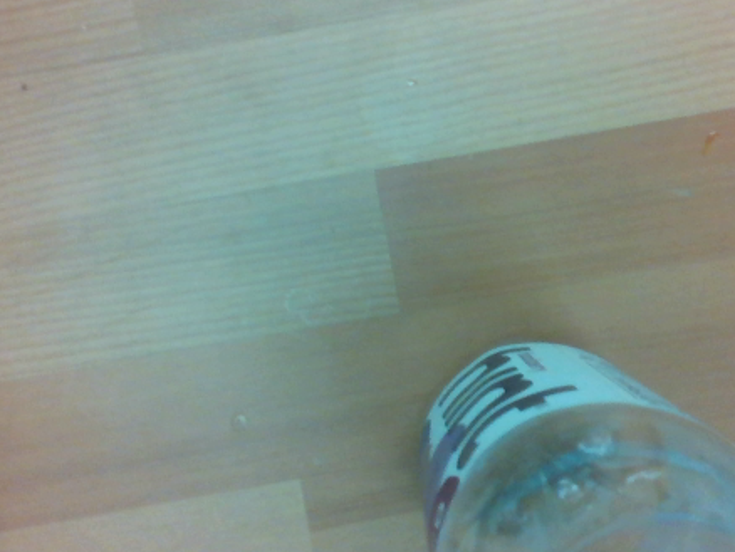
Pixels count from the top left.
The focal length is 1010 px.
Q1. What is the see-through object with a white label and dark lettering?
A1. A clear bottle

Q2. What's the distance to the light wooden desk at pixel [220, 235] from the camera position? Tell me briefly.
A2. Somewhere near 0.31 meters.

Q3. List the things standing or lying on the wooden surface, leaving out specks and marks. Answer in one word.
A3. Bottle

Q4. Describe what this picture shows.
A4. A clear bottle with a white label and dark lettering is at the lower right, on a wood-patterned surface of lighter and darker planks.

